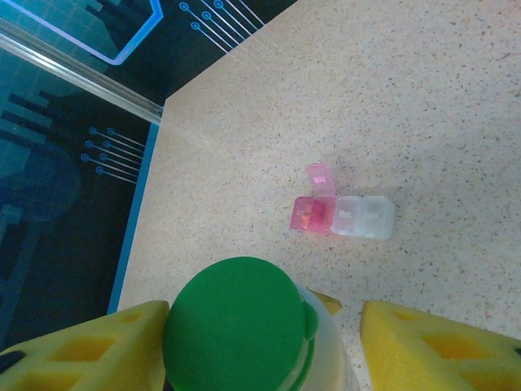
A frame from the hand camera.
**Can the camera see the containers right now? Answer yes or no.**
yes

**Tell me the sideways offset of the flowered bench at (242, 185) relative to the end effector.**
I don't see any flowered bench in this image.

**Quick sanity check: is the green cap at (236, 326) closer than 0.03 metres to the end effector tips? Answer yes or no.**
yes

